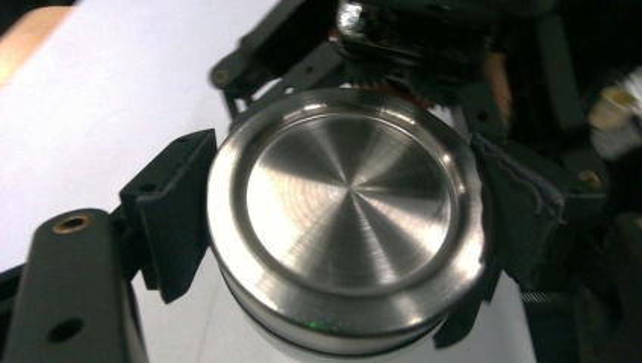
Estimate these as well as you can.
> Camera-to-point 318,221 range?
75 mm
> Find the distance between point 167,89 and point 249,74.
270 mm
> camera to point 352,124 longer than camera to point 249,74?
No
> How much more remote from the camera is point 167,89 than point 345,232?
268 mm
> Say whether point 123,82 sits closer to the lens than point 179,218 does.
No
